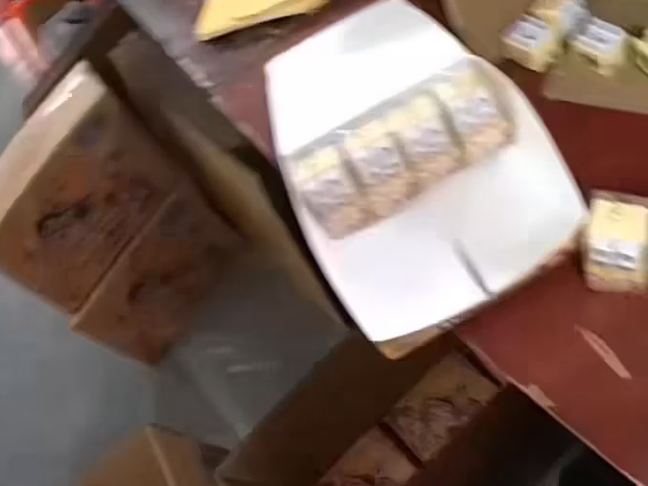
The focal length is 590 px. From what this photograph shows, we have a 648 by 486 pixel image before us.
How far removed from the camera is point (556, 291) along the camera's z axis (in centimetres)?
47.0

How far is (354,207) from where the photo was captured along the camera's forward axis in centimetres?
56.2

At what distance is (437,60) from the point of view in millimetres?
548

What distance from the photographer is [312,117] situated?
1.901ft

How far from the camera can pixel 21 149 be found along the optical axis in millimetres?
1121
